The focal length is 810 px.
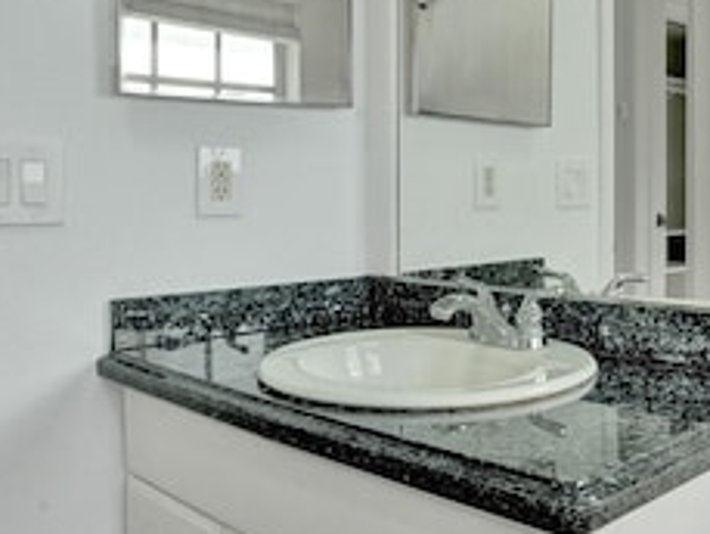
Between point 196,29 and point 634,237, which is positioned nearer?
point 634,237

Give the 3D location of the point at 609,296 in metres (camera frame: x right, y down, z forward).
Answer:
(0.42, 0.05, 1.30)

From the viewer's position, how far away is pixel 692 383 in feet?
3.54

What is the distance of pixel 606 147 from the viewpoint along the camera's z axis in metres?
1.32

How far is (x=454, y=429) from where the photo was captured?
38.5 inches

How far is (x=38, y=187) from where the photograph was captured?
4.89 ft

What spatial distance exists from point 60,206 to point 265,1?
498 mm

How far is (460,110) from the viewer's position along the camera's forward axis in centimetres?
164

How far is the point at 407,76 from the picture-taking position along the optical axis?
1.69 meters

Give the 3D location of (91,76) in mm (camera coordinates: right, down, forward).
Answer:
(-406, -324, 1519)

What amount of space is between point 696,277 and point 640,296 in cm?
12

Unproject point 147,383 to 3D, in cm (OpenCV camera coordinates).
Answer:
(-28, 17, 141)

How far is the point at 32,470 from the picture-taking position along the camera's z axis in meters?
1.55

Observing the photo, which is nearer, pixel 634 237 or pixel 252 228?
pixel 634 237

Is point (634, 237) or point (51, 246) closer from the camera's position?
point (634, 237)

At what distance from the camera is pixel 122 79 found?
1.50 metres

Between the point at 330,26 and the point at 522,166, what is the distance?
1.58 ft

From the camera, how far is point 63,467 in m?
1.57

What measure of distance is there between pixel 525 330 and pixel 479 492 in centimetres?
51

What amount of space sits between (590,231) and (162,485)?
2.62ft

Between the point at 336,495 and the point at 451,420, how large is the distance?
0.52 ft
